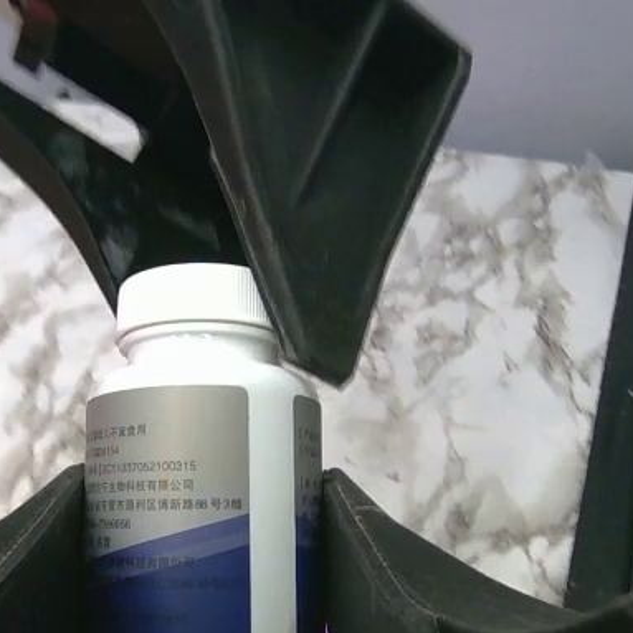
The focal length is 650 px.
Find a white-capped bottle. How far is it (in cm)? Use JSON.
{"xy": [204, 461], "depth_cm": 11.4}
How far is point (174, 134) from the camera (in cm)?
18.8
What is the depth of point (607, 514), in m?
0.38
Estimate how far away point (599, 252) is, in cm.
53.5
